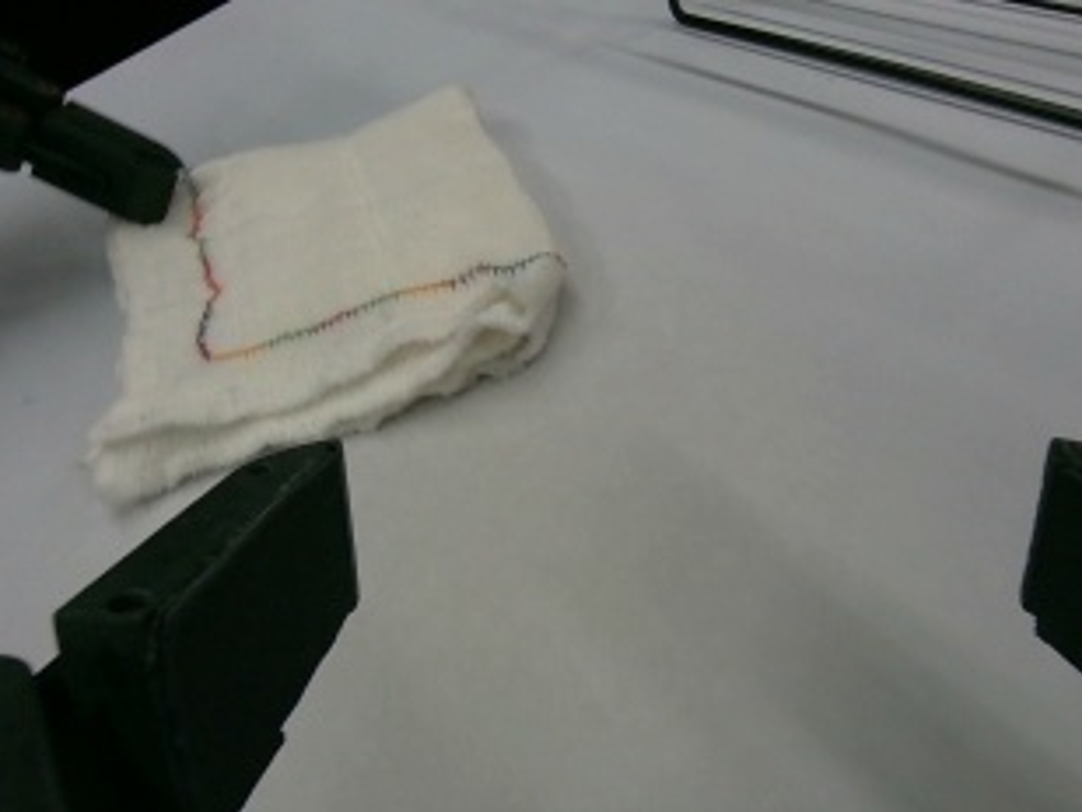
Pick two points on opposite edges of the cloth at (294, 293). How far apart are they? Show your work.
Actual size ≈ 14.5 cm
Opposite edges: (123, 346), (542, 218)
Apparent size = √((542 − 123)² + (346 − 218)²) = 438 px
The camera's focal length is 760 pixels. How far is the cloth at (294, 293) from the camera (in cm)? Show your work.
Depth = focal length × actual size / apparent size = 760 × 14.5 / 438 = 25.2 cm
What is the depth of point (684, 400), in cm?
19.1
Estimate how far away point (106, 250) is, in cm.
30.4
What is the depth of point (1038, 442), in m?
0.16
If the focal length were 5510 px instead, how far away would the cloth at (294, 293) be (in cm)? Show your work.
Depth = focal length × actual size / apparent size = 5510 × 14.5 / 438 = 182.4 cm
